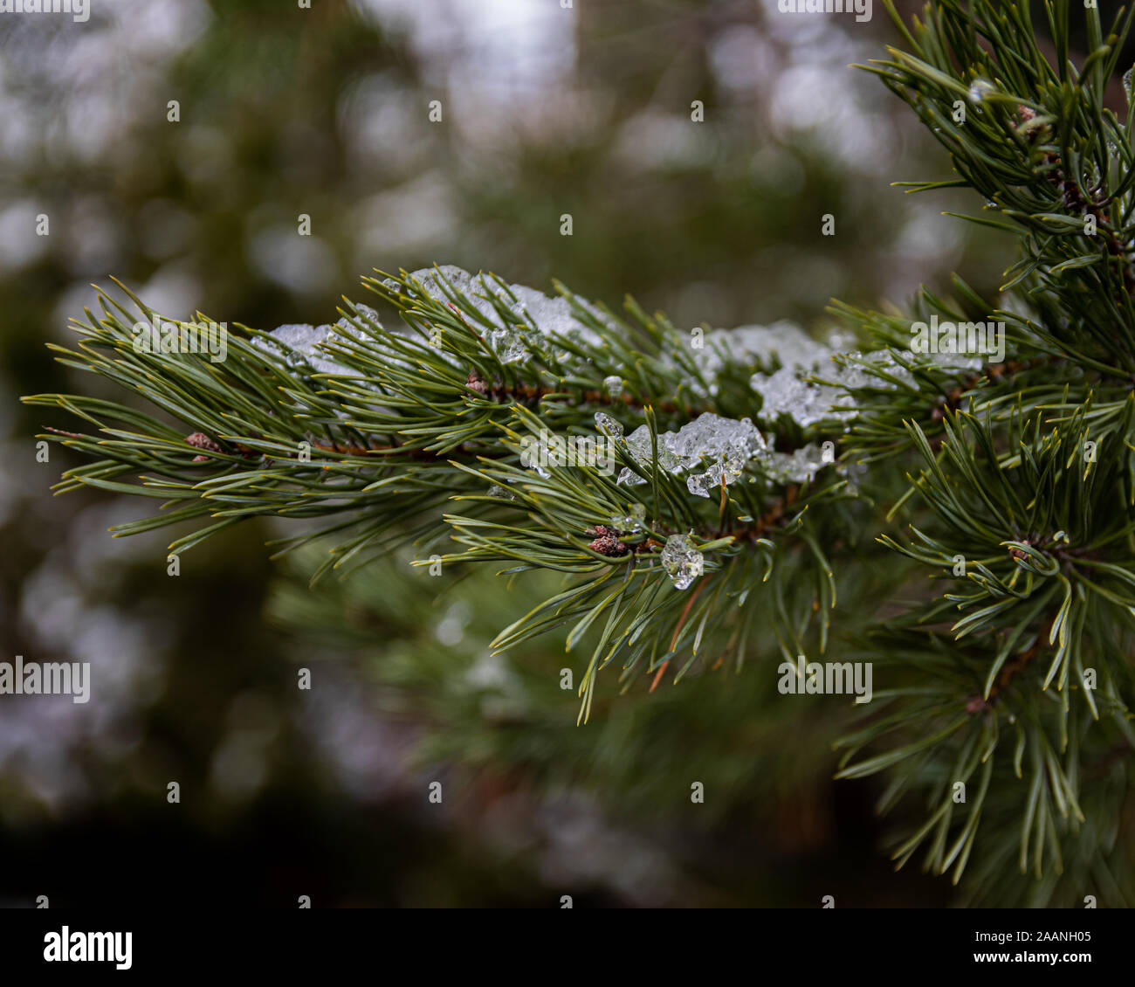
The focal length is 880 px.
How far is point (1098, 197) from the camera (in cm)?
19.7
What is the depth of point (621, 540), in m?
0.199
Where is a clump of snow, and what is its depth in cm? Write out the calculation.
Pixel: (521, 309)
Endpoints: (387, 282), (621, 382)
Size in the image = √((621 − 387)² + (382 − 282)²) = 254 px
True size ≈ 7.0 cm
Distance from the camera = focal length × true size ÷ size in the image = 880 × 7.0 ÷ 254 = 24.3 cm
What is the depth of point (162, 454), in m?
0.221
